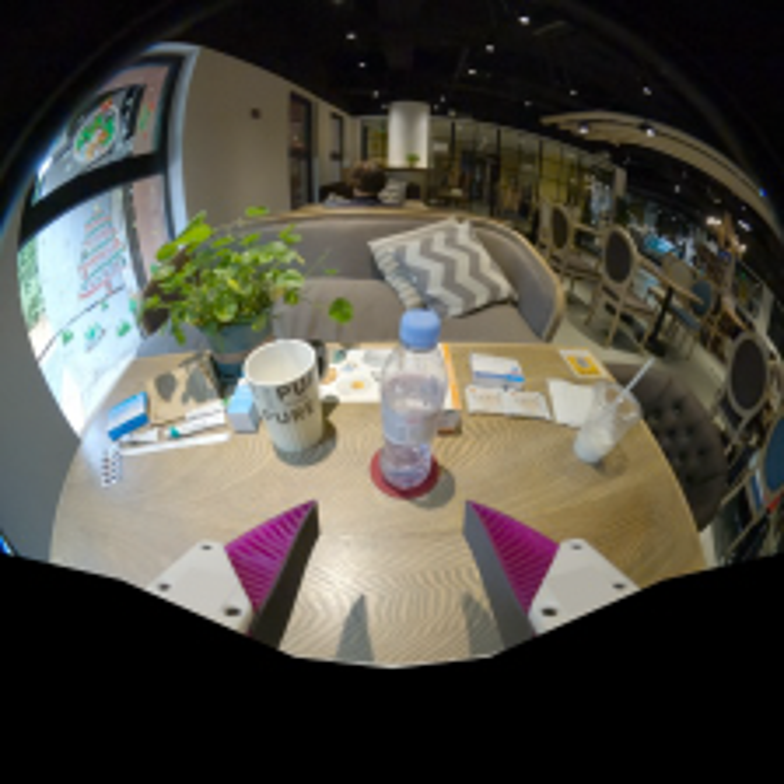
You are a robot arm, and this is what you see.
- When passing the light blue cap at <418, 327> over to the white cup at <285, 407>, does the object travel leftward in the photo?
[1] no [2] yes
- 2
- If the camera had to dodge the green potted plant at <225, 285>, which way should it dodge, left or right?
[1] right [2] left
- 1
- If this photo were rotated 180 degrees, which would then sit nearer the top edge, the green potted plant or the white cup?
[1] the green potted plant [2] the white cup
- 2
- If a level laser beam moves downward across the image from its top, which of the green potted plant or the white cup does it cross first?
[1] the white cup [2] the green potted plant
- 2
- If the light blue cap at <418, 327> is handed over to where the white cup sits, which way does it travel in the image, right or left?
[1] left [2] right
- 1
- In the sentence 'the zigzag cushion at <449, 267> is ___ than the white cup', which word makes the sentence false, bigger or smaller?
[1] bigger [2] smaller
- 2
